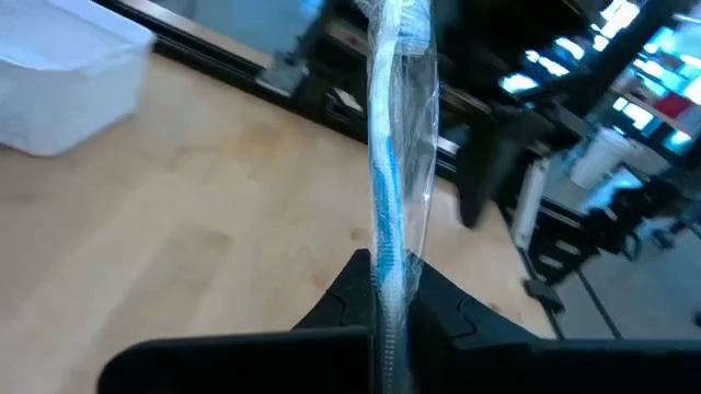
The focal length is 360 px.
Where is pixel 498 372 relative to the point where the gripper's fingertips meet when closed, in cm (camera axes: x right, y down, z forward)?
(0.8, 0.2, -6.6)

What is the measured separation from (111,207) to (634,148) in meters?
4.295

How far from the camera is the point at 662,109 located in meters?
3.435

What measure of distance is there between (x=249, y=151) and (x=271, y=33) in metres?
3.233

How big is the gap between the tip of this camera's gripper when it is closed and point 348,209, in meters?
0.310

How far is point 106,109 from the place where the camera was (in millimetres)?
330

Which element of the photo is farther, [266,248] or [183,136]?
[183,136]

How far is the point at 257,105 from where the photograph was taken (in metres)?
0.511

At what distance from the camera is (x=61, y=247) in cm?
24.5

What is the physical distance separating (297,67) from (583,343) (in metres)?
0.647

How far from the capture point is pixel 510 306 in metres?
0.413

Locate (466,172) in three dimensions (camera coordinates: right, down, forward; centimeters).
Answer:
(7.0, -1.7, 21.9)

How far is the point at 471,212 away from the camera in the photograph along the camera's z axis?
19.8 cm

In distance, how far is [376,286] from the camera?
0.079 meters

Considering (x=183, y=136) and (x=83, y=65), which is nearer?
(x=83, y=65)

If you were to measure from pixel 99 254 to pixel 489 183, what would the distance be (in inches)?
10.59

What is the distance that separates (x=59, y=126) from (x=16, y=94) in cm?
3.6

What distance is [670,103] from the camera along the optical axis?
3386mm

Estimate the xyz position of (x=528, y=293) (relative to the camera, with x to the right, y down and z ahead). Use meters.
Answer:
(0.223, 0.119, 0.449)

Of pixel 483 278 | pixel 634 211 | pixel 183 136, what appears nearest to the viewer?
pixel 183 136

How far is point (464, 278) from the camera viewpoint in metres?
0.416

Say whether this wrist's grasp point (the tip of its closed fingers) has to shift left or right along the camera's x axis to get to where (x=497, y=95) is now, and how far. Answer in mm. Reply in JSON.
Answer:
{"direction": "right", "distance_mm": 79}

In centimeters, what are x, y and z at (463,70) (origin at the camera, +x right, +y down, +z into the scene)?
(6.6, -7.8, 21.1)

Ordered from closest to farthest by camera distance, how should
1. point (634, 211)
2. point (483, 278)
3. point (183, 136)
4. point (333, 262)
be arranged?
point (333, 262), point (183, 136), point (483, 278), point (634, 211)

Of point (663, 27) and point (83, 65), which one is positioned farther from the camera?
point (663, 27)

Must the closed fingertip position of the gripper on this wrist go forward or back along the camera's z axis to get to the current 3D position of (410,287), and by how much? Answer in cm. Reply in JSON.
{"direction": "back", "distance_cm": 3.0}

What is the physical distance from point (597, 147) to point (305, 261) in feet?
13.334
